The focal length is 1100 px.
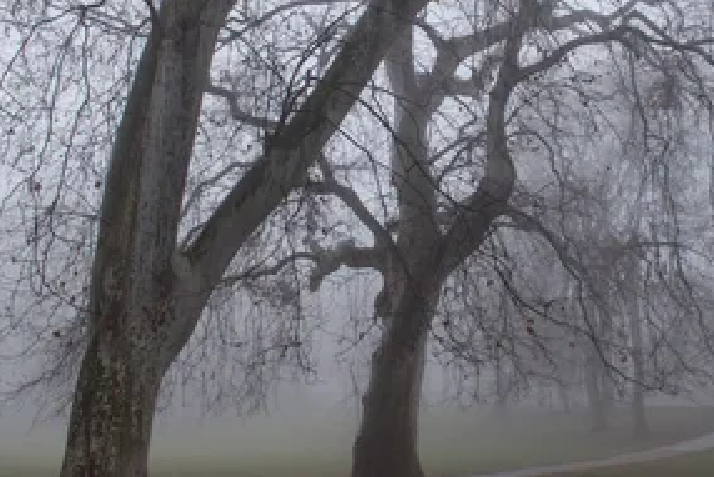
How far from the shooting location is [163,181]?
1072 centimetres

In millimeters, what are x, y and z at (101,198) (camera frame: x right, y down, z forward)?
(-2718, -450, 12277)

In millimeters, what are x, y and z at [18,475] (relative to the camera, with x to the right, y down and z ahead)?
(-8325, 5855, 29314)

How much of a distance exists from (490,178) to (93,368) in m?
6.45

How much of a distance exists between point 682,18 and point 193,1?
270 inches

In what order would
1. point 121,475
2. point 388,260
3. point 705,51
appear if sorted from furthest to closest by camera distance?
point 388,260, point 705,51, point 121,475

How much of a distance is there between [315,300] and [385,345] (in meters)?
3.82

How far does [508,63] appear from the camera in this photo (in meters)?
12.0

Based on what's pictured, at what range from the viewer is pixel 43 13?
10.2 m

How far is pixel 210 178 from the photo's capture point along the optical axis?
16365 millimetres

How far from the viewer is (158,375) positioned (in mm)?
10851

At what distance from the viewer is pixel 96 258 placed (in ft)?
37.6

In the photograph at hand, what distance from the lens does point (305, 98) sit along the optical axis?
37.0 ft

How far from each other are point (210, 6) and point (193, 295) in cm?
284

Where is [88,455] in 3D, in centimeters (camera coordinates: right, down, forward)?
(-243, 198, 1071)

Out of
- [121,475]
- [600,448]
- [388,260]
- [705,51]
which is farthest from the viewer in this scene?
[600,448]

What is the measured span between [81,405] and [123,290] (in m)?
1.12

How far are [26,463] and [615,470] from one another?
2060 cm

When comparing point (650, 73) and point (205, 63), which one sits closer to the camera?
point (205, 63)

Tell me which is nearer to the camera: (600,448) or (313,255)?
(313,255)

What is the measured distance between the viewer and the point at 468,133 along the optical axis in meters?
15.3

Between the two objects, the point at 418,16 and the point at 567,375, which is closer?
the point at 418,16

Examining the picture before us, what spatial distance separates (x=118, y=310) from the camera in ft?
35.1
